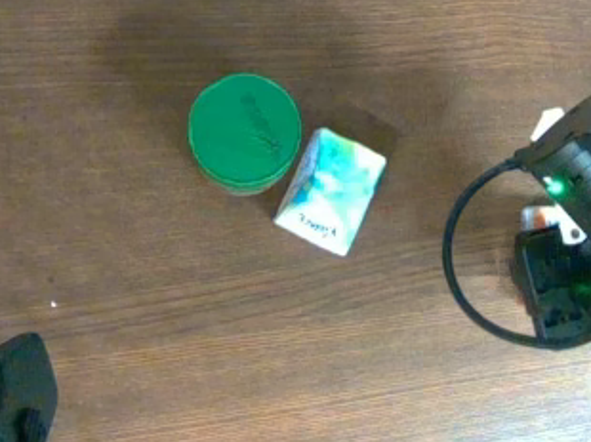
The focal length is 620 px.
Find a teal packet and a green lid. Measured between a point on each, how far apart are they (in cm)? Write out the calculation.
Teal packet: pixel (330, 193), depth ≈ 41.7 cm
Green lid: pixel (244, 124), depth ≈ 36.3 cm
Difference across the image ≈ 6.5 cm
Depth difference = 41.7 − 36.3 = 5.4 cm
Distance = √(difference across the image² + depth difference²) = √(6.5² + 5.4²) = 8.5 cm
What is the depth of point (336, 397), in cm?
42.9
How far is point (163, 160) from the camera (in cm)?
43.0
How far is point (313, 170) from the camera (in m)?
0.417
